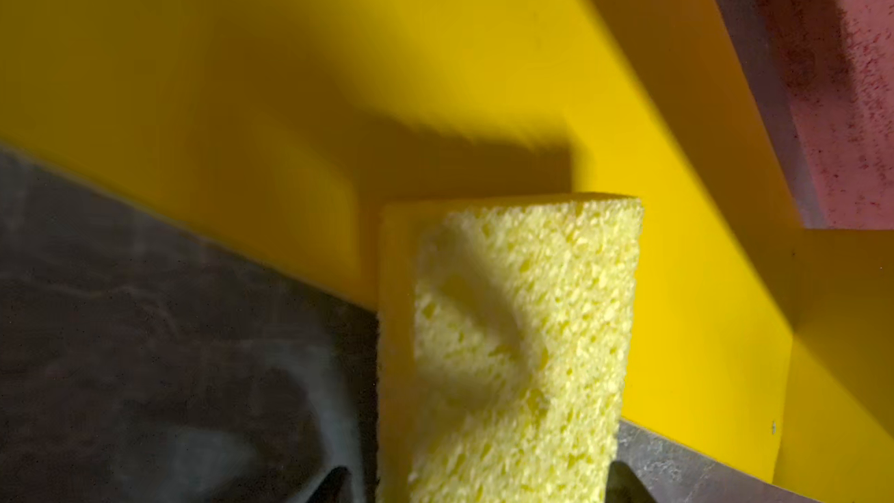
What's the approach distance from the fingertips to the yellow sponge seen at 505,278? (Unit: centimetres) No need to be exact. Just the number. 2
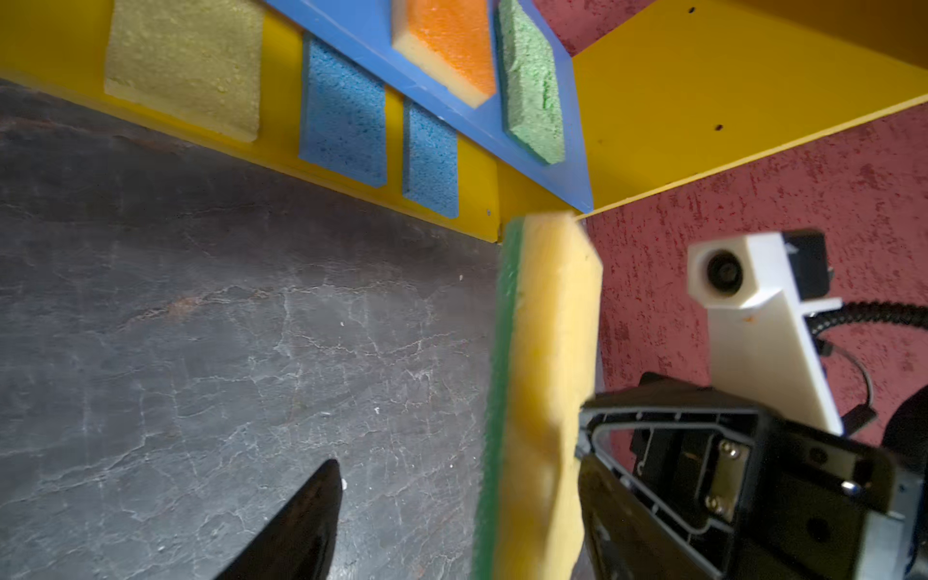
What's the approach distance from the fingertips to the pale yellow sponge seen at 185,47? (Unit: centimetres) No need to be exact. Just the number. 19
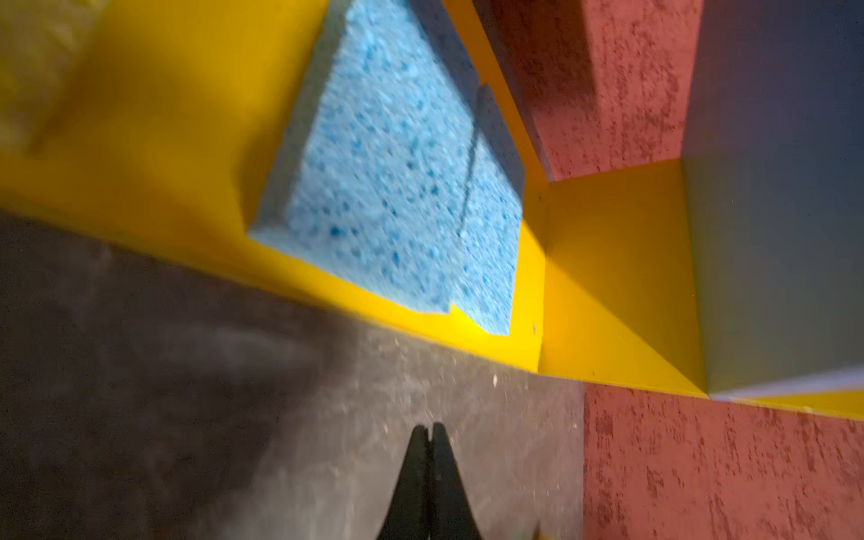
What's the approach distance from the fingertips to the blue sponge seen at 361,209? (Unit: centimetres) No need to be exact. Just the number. 2
